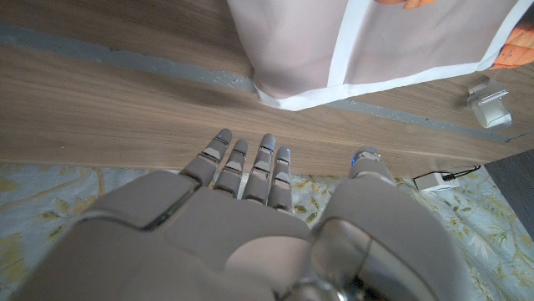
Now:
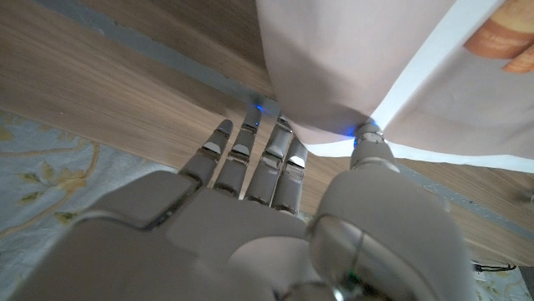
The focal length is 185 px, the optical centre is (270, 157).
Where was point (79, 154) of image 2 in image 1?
[85, 182]
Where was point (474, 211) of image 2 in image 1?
[432, 127]
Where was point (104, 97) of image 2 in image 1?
[104, 119]
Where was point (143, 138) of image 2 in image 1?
[143, 148]
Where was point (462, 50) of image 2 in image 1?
[375, 3]
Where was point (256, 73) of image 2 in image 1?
[234, 60]
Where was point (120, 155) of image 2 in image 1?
[123, 173]
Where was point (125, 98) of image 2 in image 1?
[123, 114]
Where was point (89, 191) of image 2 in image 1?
hidden
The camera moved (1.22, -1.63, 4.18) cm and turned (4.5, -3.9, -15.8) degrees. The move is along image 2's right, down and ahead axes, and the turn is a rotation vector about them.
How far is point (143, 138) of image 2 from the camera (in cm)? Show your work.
Same point in image 1: (143, 148)
Lens distortion: small
Corrected for the turn = (143, 148) rotated by (-4.5, 3.9, 15.8) degrees = (166, 132)
Disparity in x = 166 - 143 = 23 px
Pixels from centre = 166 - 270 = -104 px
Depth = (focal length * move right - pixels from centre * move ahead) / disparity = (185 * 1.22 - (-104) * 4.18) / 23 = (225.7 - (-434.72)) / 23 = 660.42 / 23 = 28.7 cm
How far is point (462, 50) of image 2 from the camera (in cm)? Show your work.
Same point in image 1: (375, 3)
Lens distortion: small, but non-square pixels can throw off triangulation
Depth by eye ≈ 9.0 cm
